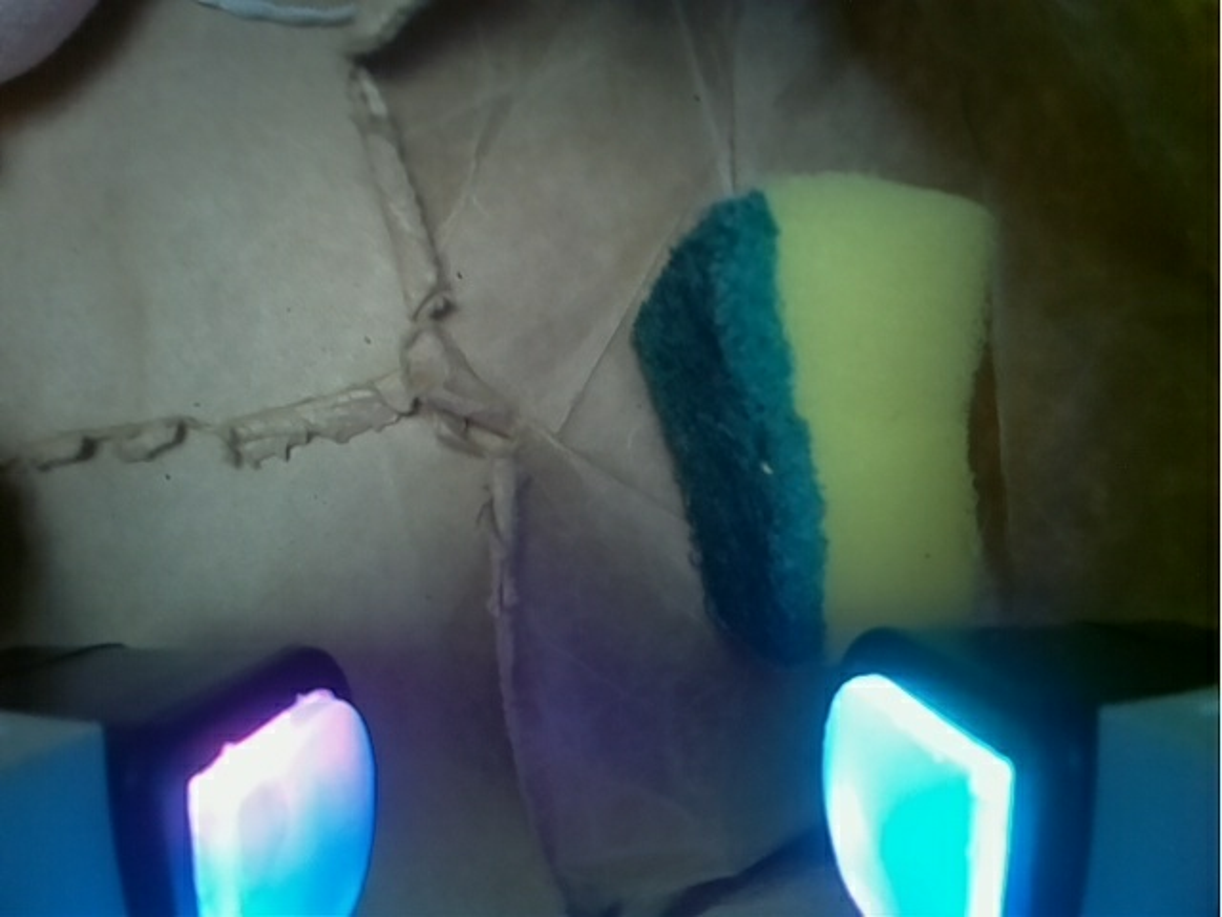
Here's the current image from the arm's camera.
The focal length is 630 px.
Query: Set the gripper width for the sponge at column 808, row 335: how wide is it?
Result: Around 0.038 meters across.
Query: In this picture, how far from the camera is the sponge at column 808, row 335?
Result: 0.062 meters or so.
